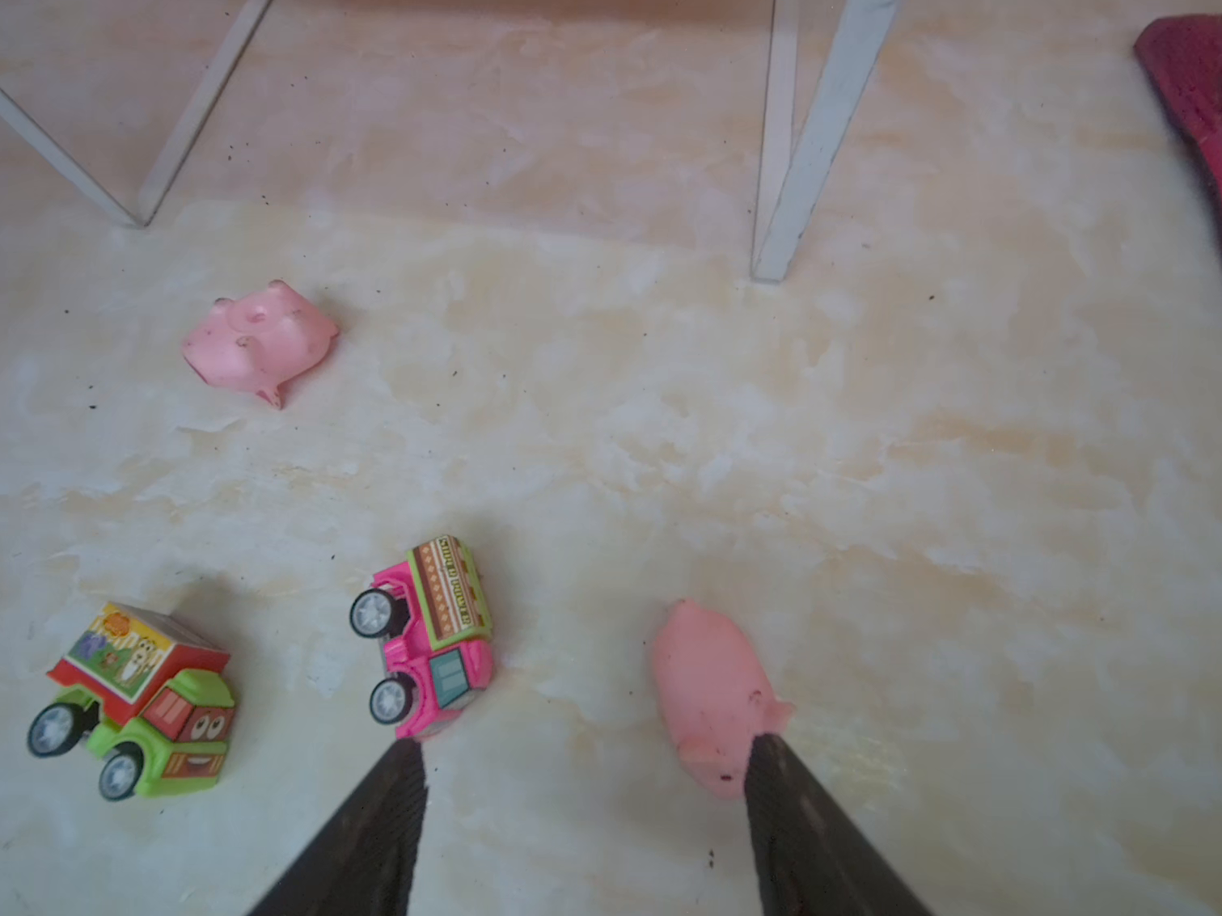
> If arms enter from the left and right edges of the photo and the nearer arm always does the grasp, should the right arm take the pink car?
No.
> To move the pink car away from the middle of the image, do I slide it right or left?
Left.
> Sliding a ruler held flat across the picture from its bottom edge upward, which of the pink pig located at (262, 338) or the pink car does the ruler reach first?
The pink car.
> Would you need to subtract from the pink pig's x-coordinate to reach the centre's x?
No.
